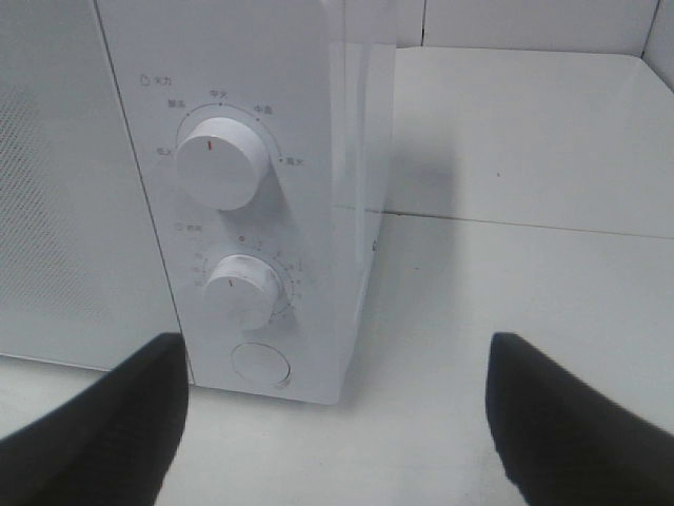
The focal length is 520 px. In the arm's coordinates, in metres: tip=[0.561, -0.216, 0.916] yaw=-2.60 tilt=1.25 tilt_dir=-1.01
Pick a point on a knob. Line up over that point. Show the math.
Knob: at (223, 157)
Spot straight below the gripper: below the image
Error right in the image ≈ -0.045 m
Error up in the image ≈ 0.113 m
Image right, in the arm's axes = (cos(yaw), sin(yaw)) = (cos(-2.60), sin(-2.60)) = (-0.857, -0.516)
Image up, in the arm's axes = (-sin(yaw), cos(yaw)) = (0.516, -0.857)
Move = error right × image right + error up × image up = -0.045 × (-0.857, -0.516) + 0.113 × (0.516, -0.857) = (0.097, -0.074) m
Goal = tip + move = (0.561, -0.216) + (0.097, -0.074) = (0.658, -0.290) m
Length of the move = √(0.097² + (-0.074)²) = 0.122 m
Lined up to begin with (within 0.02 m)? 0.122 ≥ 0.02, so no
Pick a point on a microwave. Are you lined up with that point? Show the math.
Microwave: at (195, 144)
Spot straight below the gripper: below the image
Error right in the image ≈ -0.056 m
Error up in the image ≈ 0.116 m
Image right, in the arm's axes = (cos(yaw), sin(yaw)) = (cos(-2.60), sin(-2.60)) = (-0.857, -0.516)
Image up, in the arm's axes = (-sin(yaw), cos(yaw)) = (0.516, -0.857)
Move = error right × image right + error up × image up = -0.056 × (-0.857, -0.516) + 0.116 × (0.516, -0.857) = (0.108, -0.071) m
Goal = tip + move = (0.561, -0.216) + (0.108, -0.071) = (0.669, -0.287) m
Length of the move = √(0.108² + (-0.071)²) = 0.129 m
Lined up (within 0.02 m)? 0.129 ≥ 0.02, so no
